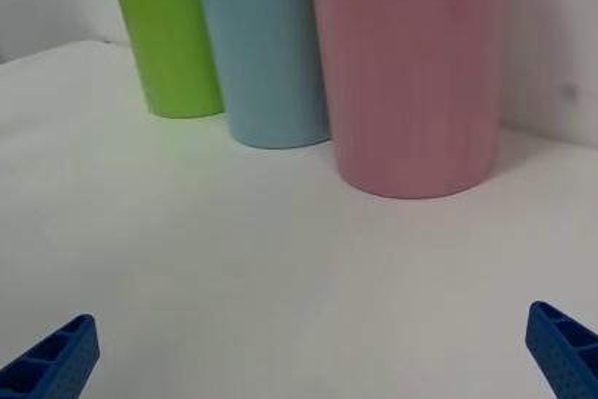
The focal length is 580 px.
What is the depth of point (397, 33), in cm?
42.6
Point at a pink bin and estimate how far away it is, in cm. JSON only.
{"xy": [411, 22], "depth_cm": 42.0}
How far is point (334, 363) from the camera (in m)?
0.340
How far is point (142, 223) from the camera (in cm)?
50.6
